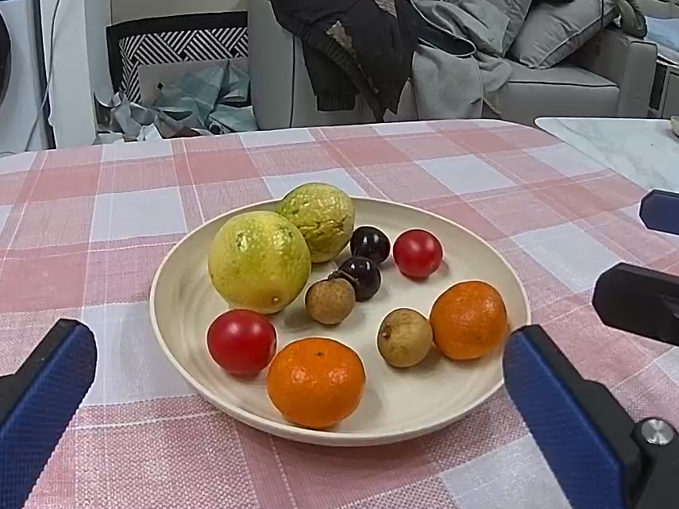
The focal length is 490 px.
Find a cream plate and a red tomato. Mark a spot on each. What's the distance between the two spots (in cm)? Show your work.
Cream plate: at (401, 406), depth ≈ 19.9 cm
Red tomato: at (238, 338), depth ≈ 20.4 cm
Gap in the image plane ≈ 7.9 cm
Depth gap = 20.4 - 19.9 = 0.5 cm
Distance = sqrt(gap in the image plane^2 + depth gap^2) = sqrt(7.9^2 + 0.5^2) = 7.9 cm
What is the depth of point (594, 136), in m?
0.857
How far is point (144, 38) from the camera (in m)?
1.673
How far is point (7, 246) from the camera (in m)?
0.306
